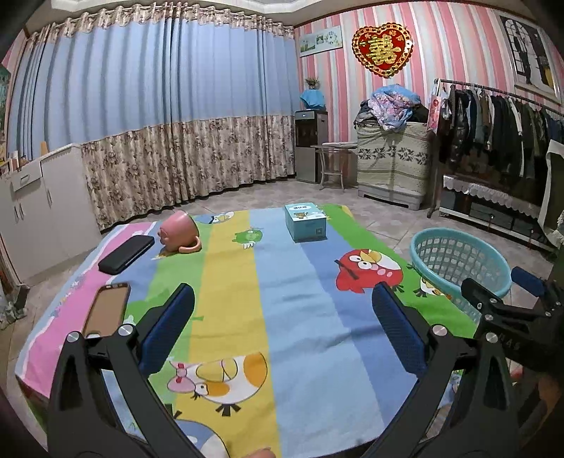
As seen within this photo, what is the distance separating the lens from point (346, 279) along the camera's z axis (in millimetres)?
330

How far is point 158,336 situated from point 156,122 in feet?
8.14

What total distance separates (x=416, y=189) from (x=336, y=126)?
1508 mm

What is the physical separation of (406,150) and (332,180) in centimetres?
117.8

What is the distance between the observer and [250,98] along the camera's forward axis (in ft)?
8.27

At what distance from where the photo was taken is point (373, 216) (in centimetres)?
180.7

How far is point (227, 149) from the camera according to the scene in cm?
258.4

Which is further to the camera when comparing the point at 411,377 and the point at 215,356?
the point at 215,356

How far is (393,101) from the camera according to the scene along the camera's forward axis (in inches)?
67.02

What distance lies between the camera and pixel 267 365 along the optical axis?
0.19 meters

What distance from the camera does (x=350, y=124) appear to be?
260.7 centimetres

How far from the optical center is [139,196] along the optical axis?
6.516 feet

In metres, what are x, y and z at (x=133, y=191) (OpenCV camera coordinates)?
(-1.583, -0.346, 1.926)

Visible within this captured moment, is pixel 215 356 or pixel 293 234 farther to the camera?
pixel 293 234

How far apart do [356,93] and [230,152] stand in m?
1.83

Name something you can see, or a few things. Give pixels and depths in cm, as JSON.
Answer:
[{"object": "striped cartoon cloth", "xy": [282, 281], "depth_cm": 33.6}]

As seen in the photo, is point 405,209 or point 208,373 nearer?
point 208,373

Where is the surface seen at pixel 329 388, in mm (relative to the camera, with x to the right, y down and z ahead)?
(45, 157, 160)
